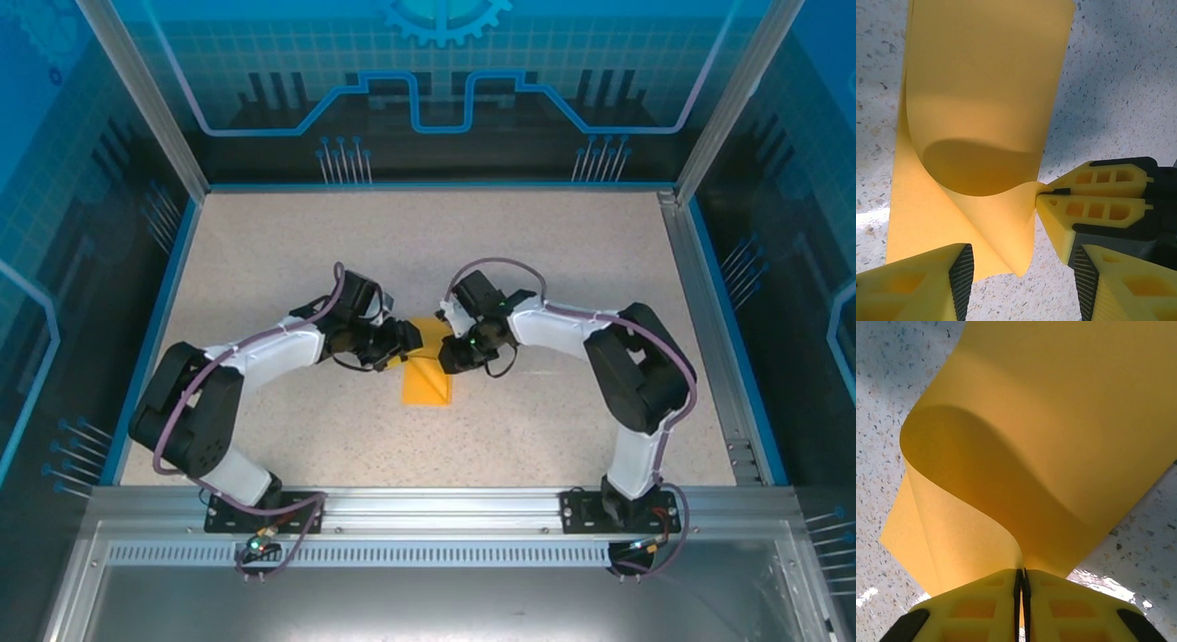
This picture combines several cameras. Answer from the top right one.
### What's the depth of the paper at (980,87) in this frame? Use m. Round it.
Around 0.14m

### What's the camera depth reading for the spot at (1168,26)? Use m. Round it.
Around 0.25m

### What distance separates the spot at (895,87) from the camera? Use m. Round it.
Around 0.11m

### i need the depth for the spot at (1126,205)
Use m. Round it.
Around 0.13m

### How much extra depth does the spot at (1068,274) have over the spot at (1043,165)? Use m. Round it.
Around 0.09m

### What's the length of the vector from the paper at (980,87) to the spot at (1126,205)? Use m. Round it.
Around 0.10m

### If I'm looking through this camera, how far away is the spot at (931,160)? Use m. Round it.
Around 0.13m

